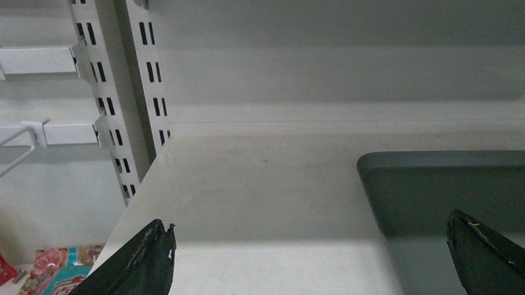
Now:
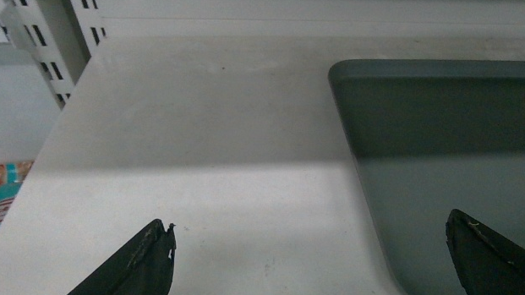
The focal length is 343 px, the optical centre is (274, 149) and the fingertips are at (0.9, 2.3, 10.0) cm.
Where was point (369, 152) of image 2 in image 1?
[396, 231]
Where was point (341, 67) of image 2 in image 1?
[369, 158]
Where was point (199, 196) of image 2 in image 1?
[245, 267]
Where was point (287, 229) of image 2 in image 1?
out of view
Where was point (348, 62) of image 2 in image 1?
[375, 155]
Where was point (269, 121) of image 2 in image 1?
[305, 204]
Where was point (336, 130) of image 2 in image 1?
[366, 213]
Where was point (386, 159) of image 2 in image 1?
[413, 237]
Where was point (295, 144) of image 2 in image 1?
[329, 224]
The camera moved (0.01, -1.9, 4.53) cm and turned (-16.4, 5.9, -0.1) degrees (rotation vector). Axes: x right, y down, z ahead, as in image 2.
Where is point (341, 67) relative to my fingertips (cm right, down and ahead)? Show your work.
Same point in image 1: (369, 158)
Lens distortion: small
With the camera's turn undone = (369, 158) rotated by (16.4, -5.9, 0.1) degrees = (334, 59)
Shift in y = 59 - 67 = -8 px, too small to triangulate
Depth ~ 33.4 cm
Right of the camera = (x - centre x) * depth / focal length = (341 - 274) * 33.4 / 343 = 6.5 cm
Down from the camera = (y - centre y) * depth / focal length = (67 - 149) * 33.4 / 343 = -8.0 cm
From the fingertips = (right, down, depth) - fingertips = (6.5, -8.0, 33.4) - (0.9, 2.3, 10.0) = (5.6, -10.3, 23.4) cm
Would closing now pinch that exact spot? no
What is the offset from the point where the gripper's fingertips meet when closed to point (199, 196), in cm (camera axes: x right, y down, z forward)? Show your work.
Same point in image 1: (245, 267)
Lens distortion: small
With the camera's turn undone = (245, 267) rotated by (16.4, -5.9, 0.1) degrees = (211, 165)
Shift in y = 165 - 196 = -31 px
Pixels from centre = 165 - 149 = 16 px
Depth = (focal length * move down - pixels from centre * move ahead) / shift = (343 * (-1.9) - 16 * 4.53) / (-31) = (-651.7 - 72.48) / (-31) = -724.18 / (-31) = 23.4 cm
Right of the camera = (x - centre x) * depth / focal length = (199 - 274) * 23.4 / 343 = -5.1 cm
Down from the camera = (y - centre y) * depth / focal length = (196 - 149) * 23.4 / 343 = 3.2 cm
From the fingertips = (right, down, depth) - fingertips = (-5.1, 3.2, 23.4) - (0.9, 2.3, 10.0) = (-6.0, 0.9, 13.4) cm
Would closing now pinch that exact spot? no
